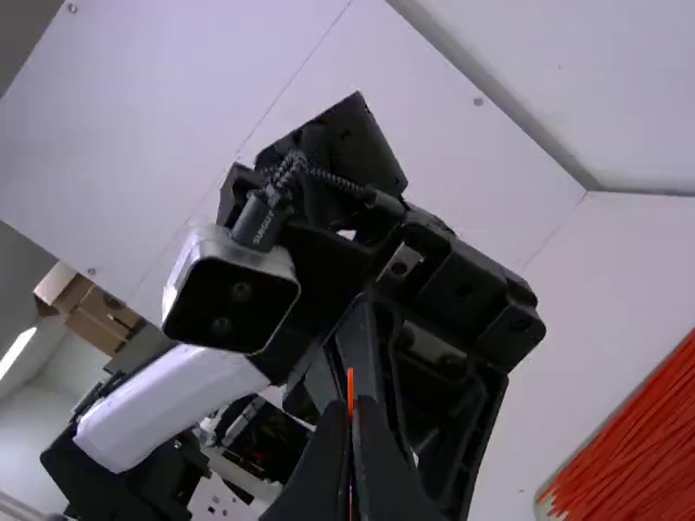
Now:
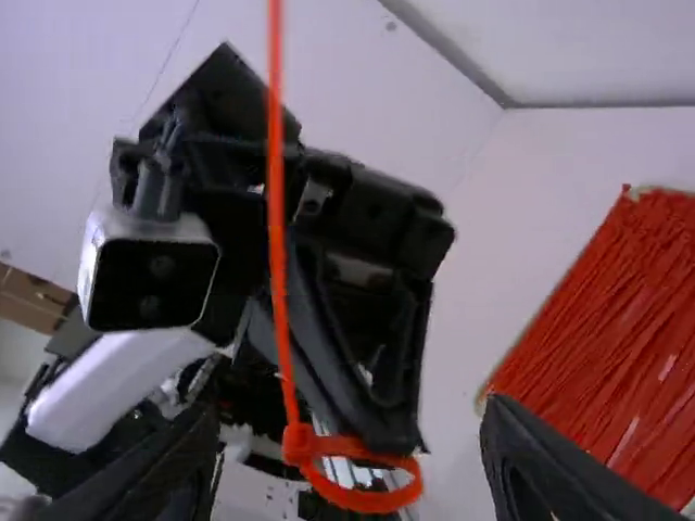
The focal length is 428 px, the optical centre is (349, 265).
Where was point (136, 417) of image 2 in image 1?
[175, 446]
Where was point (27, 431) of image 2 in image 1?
[74, 439]
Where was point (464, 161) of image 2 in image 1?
[540, 240]
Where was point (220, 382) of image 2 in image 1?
[258, 432]
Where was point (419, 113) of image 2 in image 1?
[498, 188]
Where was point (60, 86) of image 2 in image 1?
[171, 129]
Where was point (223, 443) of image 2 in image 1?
[250, 496]
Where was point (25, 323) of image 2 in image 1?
[92, 341]
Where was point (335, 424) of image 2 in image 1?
moved
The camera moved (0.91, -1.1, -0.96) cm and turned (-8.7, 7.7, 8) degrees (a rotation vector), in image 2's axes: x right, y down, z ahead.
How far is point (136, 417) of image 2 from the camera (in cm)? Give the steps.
In image 1: (175, 446)
Lens distortion: small
Without the rotation = (175, 446) rotated by (8.7, -7.7, -8) degrees = (139, 408)
Shift in y = 408 - 417 = -9 px, too small to triangulate
Estimated depth: about 40.6 cm
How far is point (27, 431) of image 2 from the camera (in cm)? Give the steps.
In image 1: (74, 439)
Lens distortion: small
Without the rotation = (74, 439) rotated by (8.7, -7.7, -8) degrees = (29, 421)
Shift in y = 421 - 431 = -10 px
Pixels from centre = 421 - 265 = 156 px
Depth = (focal length * move down - pixels from centre * move ahead) / shift = (428 * (-1.1) - 156 * (-0.96)) / (-10) = (-470.8 - (-149.76)) / (-10) = -321.04 / (-10) = 32.1 cm
